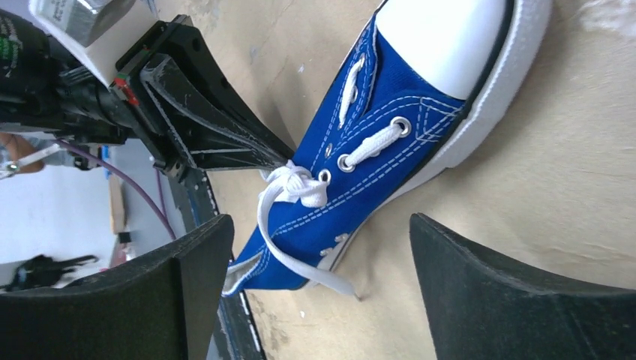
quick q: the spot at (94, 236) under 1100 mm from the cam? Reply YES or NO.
NO
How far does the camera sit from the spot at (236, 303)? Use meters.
The depth of the spot at (236, 303) is 0.389 m.
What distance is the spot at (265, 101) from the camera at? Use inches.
The range from the camera to the spot at (265, 101) is 12.2 in.
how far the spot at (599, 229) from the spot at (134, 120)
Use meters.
Straight-line distance, the spot at (599, 229) to the spot at (134, 120): 0.259 m.
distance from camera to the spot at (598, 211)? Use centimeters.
The depth of the spot at (598, 211) is 12.9 cm.
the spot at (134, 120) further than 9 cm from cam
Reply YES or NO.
YES
